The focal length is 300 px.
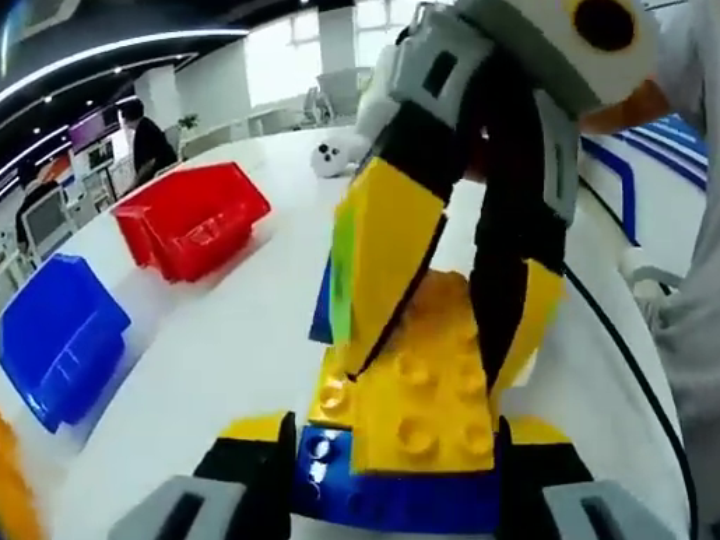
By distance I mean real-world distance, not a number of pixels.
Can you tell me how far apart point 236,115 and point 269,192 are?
543.8 cm

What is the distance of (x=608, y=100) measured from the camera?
7.2 centimetres

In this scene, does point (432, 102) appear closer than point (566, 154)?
Yes

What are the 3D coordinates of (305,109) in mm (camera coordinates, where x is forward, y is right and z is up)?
(3881, -851, 2376)

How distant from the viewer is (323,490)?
2.73 inches

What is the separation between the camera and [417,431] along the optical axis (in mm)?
59

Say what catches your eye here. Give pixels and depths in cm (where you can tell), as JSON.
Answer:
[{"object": "white table", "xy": [239, 342], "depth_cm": 17.5}, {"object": "red bin", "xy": [190, 218], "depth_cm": 31.4}, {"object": "blue block", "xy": [393, 498], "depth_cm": 6.4}, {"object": "blue bin", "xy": [58, 335]}, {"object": "yellow block", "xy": [424, 391], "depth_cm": 6.4}]

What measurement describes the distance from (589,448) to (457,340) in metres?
0.102

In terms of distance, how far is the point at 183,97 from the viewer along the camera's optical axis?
4351mm

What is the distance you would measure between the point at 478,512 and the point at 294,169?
518 mm

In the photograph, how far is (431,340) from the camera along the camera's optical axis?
0.073 m

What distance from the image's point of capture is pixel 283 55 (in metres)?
3.912

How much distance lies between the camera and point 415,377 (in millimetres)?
65

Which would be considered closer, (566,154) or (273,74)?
(566,154)

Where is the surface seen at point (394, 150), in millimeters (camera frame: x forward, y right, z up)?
(66, 8, 28)

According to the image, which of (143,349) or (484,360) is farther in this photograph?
(143,349)

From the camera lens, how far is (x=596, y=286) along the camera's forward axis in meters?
0.172

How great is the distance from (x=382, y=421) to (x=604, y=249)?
275 millimetres
